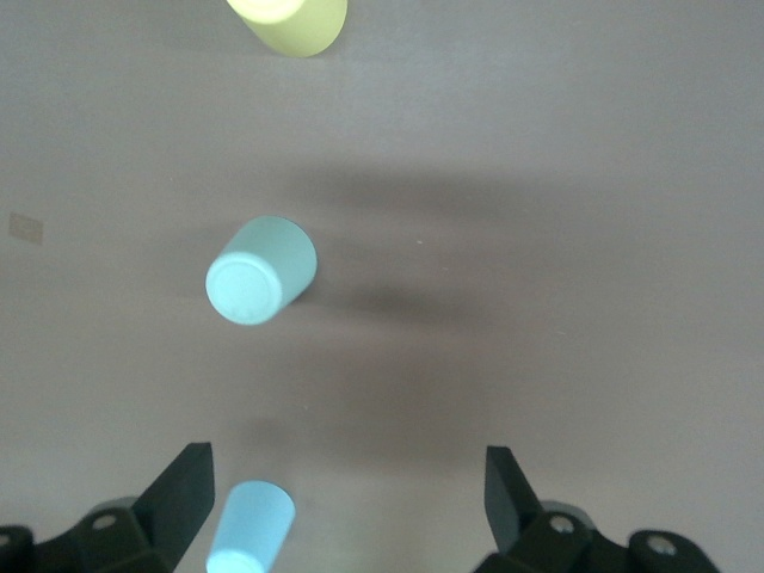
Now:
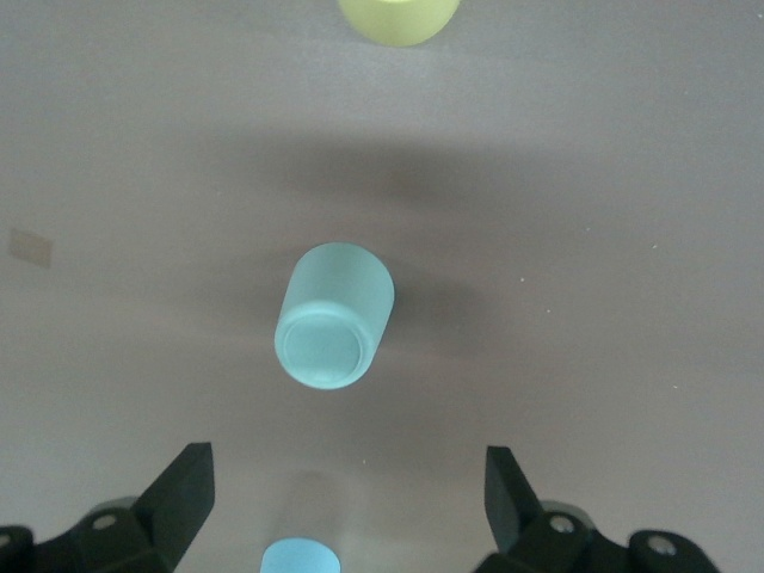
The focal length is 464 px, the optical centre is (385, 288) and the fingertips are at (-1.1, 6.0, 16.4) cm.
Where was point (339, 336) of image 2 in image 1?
[255, 280]
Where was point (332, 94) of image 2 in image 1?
[254, 96]
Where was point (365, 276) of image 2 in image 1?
[287, 240]
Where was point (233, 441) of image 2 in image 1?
[199, 396]
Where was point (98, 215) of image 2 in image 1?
[78, 199]
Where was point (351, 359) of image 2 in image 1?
[264, 298]
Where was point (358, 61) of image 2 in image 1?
[271, 70]
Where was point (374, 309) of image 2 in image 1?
[289, 264]
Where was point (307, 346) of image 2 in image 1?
[230, 288]
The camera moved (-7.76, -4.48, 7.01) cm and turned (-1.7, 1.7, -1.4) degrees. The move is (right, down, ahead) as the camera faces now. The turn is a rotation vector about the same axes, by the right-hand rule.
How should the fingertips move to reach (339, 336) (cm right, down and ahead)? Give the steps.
Match in image 1: (255, 280)
Lens distortion: small
Without the rotation = (255, 280) rotated by (1.7, -1.7, 1.4) degrees = (240, 263)
Disparity in x = 240 − 339 = -99 px
Pixels from centre = 240 − 385 = -145 px
Depth = (focal length × move right − pixels from centre × move ahead) ÷ disparity = (464 × (-7.76) − (-145) × 7.01) ÷ (-99) = (-3600.64 − (-1016.45)) ÷ (-99) = -2584.19 ÷ (-99) = 26.1 cm
Right of the camera = (x − centre x) × depth ÷ focal length = (339 − 385) × 26.1 ÷ 464 = -2.6 cm
Down from the camera = (y − centre y) × depth ÷ focal length = (336 − 288) × 26.1 ÷ 464 = 2.7 cm
From the fingertips = (right, down, depth) − fingertips = (-2.6, 2.7, 26.1) − (-1.1, 6.0, 16.4) = (-1.5, -3.3, 9.7) cm
Would closing now pinch that exact spot? no
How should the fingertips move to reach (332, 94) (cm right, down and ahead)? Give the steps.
Match in image 1: (254, 96)
Lens distortion: small
Without the rotation = (254, 96) rotated by (1.7, -1.7, 1.4) degrees = (242, 74)
Disparity in x = 242 − 332 = -90 px
Pixels from centre = 242 − 385 = -143 px
Depth = (focal length × move right − pixels from centre × move ahead) ÷ disparity = (464 × (-7.76) − (-143) × 7.01) ÷ (-90) = (-3600.64 − (-1002.43)) ÷ (-90) = -2598.21 ÷ (-90) = 28.9 cm
Right of the camera = (x − centre x) × depth ÷ focal length = (332 − 385) × 28.9 ÷ 464 = -3.3 cm
Down from the camera = (y − centre y) × depth ÷ focal length = (94 − 288) × 28.9 ÷ 464 = -12.1 cm
From the fingertips = (right, down, depth) − fingertips = (-3.3, -12.1, 28.9) − (-1.1, 6.0, 16.4) = (-2.2, -18.1, 12.5) cm
Would closing now pinch that exact spot? no
